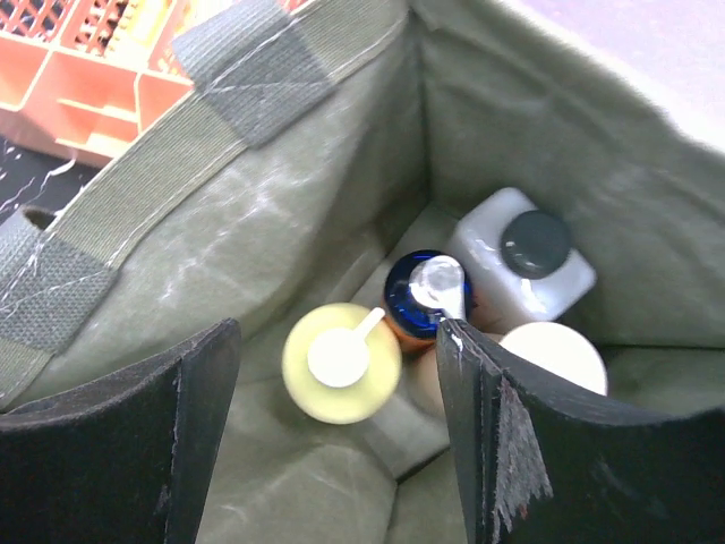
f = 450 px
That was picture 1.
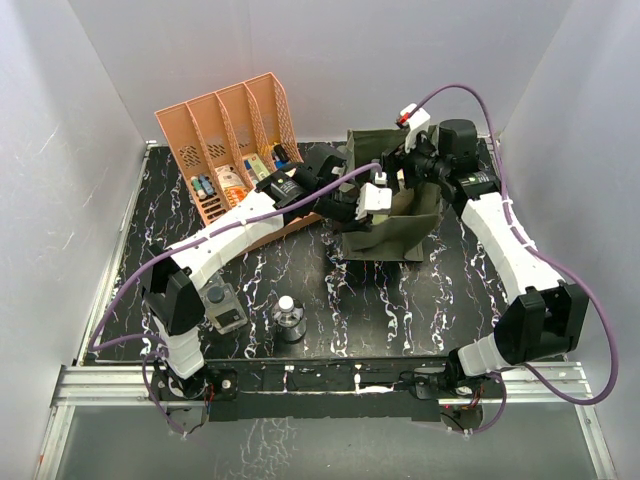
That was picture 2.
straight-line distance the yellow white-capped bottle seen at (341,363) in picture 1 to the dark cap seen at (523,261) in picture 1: 11 cm
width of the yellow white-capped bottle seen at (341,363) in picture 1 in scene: 7 cm
